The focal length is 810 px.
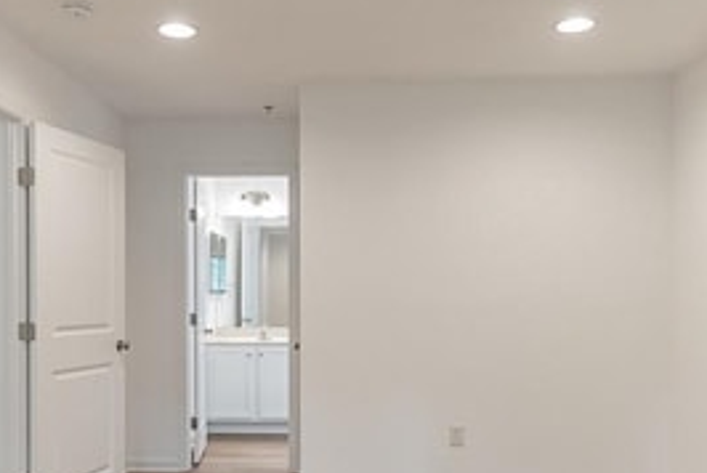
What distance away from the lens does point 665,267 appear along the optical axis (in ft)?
14.8

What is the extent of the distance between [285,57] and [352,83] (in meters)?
0.58

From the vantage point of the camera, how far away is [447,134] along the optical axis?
15.0ft

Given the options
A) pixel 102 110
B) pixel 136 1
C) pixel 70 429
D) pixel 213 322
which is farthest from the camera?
pixel 213 322

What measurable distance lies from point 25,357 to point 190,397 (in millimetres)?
2023

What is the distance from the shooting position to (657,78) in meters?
4.57

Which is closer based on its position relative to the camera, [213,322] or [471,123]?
[471,123]

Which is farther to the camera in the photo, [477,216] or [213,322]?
[213,322]

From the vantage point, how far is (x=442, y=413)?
4.45m

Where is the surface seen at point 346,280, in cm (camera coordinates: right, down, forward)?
(-4, 26, 449)

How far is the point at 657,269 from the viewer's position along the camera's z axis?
451 cm

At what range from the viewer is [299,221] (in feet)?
16.1

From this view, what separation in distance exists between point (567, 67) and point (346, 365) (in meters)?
1.96

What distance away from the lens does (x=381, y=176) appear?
4539 millimetres

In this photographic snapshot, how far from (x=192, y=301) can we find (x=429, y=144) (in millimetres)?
2141

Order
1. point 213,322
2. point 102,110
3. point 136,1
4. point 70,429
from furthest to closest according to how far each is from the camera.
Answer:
point 213,322 → point 102,110 → point 70,429 → point 136,1

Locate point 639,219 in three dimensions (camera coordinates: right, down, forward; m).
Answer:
(1.56, -0.08, 4.54)

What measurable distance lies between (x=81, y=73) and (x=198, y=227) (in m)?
1.77

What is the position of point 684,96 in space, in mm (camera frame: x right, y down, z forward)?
(1726, -712, 4399)

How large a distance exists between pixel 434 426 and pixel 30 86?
2.72 metres

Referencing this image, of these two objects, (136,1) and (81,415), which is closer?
(136,1)

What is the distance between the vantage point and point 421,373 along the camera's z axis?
447cm

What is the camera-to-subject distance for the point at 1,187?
3809 millimetres
